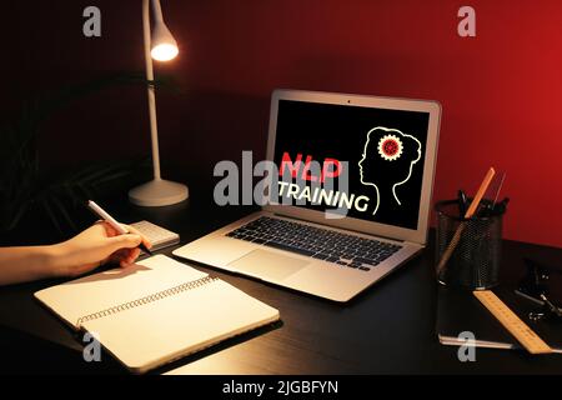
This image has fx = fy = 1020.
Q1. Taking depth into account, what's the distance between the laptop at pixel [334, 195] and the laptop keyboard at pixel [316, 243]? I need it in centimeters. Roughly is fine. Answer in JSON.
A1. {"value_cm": 10}

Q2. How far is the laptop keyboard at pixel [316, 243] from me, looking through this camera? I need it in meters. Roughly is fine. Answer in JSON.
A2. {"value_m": 1.57}

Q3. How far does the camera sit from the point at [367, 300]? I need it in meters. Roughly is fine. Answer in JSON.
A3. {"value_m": 1.41}

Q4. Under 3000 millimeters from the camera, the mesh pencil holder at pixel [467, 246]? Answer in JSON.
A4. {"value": true}

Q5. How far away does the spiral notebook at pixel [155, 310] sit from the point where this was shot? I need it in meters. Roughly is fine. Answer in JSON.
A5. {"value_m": 1.36}

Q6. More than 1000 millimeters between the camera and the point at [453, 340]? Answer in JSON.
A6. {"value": true}

